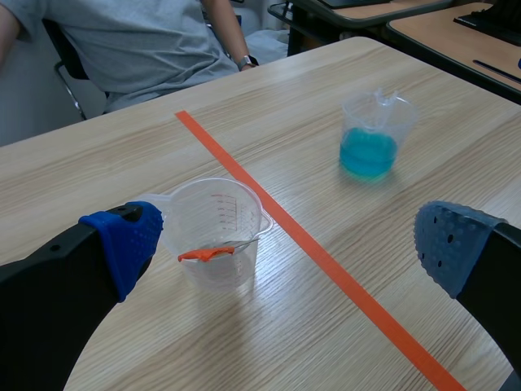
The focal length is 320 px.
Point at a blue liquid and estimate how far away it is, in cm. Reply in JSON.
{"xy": [368, 154], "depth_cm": 41.4}
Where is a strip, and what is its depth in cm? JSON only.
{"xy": [408, 345], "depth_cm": 30.0}
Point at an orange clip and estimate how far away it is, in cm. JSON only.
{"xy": [205, 254], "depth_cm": 26.5}
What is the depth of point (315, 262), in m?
0.356
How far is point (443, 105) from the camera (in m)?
0.580
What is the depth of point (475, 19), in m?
0.874
